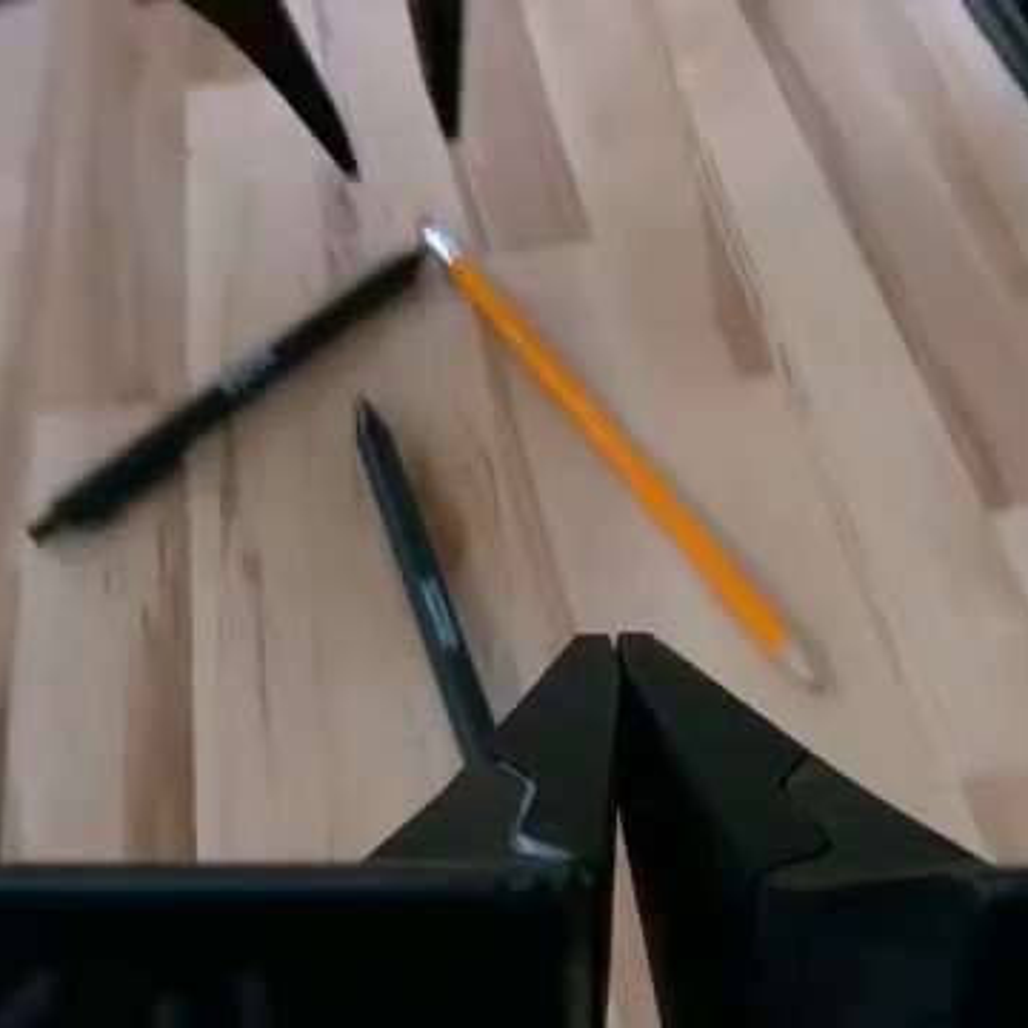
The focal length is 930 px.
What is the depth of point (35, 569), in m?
0.244
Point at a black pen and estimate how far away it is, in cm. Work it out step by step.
Position in the image: (144, 461)
Opposite edges: (38, 541), (424, 251)
Apparent size = √((424 - 38)² + (541 - 251)²) = 483 px
Real size ≈ 14.2 cm
Depth = focal length × real size / apparent size = 930 × 14.2 / 483 = 27.3 cm
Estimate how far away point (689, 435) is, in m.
0.272
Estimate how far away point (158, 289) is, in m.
0.291
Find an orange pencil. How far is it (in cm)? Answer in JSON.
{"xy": [726, 581], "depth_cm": 24.5}
